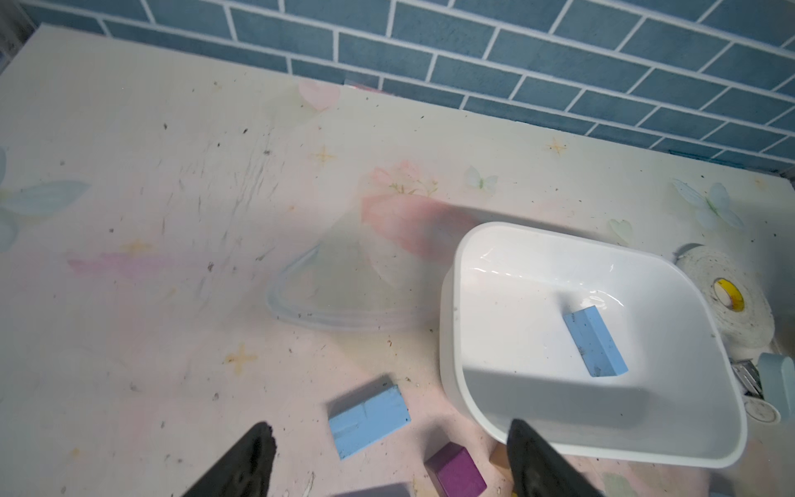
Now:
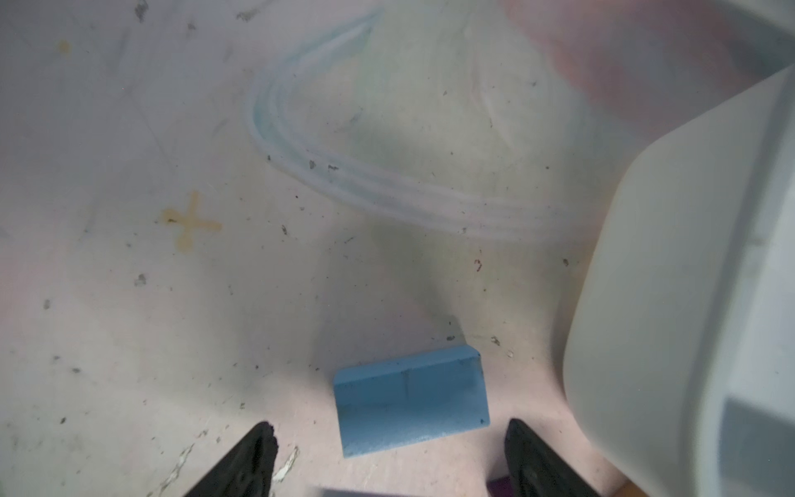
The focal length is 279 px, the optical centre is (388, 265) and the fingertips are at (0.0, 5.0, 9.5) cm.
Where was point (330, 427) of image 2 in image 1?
[330, 454]
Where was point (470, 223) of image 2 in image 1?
[381, 323]
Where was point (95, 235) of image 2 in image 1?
[190, 378]
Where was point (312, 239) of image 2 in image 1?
[305, 351]
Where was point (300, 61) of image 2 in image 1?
[287, 271]
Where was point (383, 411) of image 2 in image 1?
[356, 428]
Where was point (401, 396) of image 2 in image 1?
[363, 418]
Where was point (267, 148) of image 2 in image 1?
[276, 313]
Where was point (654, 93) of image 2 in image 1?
[448, 248]
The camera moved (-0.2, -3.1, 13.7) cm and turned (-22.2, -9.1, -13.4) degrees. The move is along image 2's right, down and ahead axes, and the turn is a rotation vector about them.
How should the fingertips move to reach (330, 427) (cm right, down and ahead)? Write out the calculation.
Same point in image 1: (330, 454)
Lens distortion: small
Without the rotation = (330, 454) rotated by (22.2, 9.1, 13.4) degrees = (357, 312)
Parallax in y = 312 − 427 = -115 px
Pixels from centre = 312 − 265 = 47 px
Depth = (focal length × move down − pixels from centre × move ahead) / parallax = (279 × (-3.1) − 47 × 13.7) / (-115) = (-864.9 − 643.9) / (-115) = -1508.8 / (-115) = 13.1 cm
Right of the camera ≈ -2.7 cm
Down from the camera ≈ 7.1 cm
Offset = (right, down, depth) − fingertips = (-2.7, 7.1, 13.1) − (0.0, 5.0, 9.5) = (-2.7, 2.1, 3.6) cm
Would the fingertips close on that exact spot? no
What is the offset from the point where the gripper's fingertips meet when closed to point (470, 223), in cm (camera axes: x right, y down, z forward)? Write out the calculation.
Same point in image 1: (381, 323)
Lens distortion: small
Without the rotation = (381, 323) rotated by (22.2, 9.1, 13.4) degrees = (425, 216)
Parallax in x = 425 − 470 = -45 px
Pixels from centre = 425 − 388 = 37 px
Depth = (focal length × move right − pixels from centre × move ahead) / parallax = (279 × (-0.2) − 37 × 13.7) / (-45) = (-55.8 − 506.9) / (-45) = -562.7 / (-45) = 12.5 cm
Right of the camera = (x − centre x) × depth / focal length = (470 − 388) × 12.5 / 279 = 3.7 cm
Down from the camera = (y − centre y) × depth / focal length = (223 − 265) × 12.5 / 279 = -1.9 cm
Offset = (right, down, depth) − fingertips = (3.7, -1.9, 12.5) − (0.0, 5.0, 9.5) = (3.7, -6.9, 3.0) cm
Would the fingertips close on that exact spot? no
